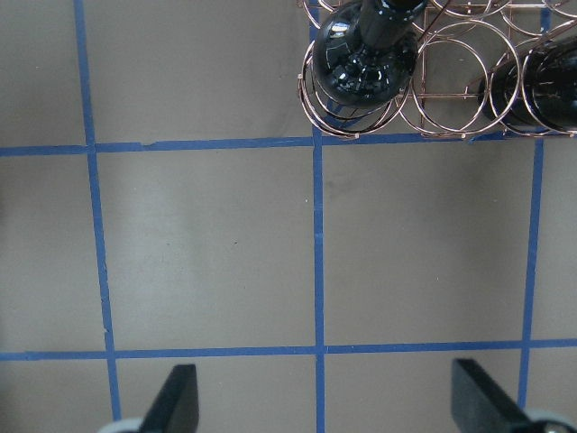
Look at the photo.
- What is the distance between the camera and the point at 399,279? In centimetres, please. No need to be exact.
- 47 cm
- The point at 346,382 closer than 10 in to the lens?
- Nope
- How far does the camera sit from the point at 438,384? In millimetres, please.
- 490 mm
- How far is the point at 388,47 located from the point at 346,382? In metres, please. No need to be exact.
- 0.39 m
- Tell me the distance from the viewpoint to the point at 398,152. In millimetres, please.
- 447 mm
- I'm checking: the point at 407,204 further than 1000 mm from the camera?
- Nope
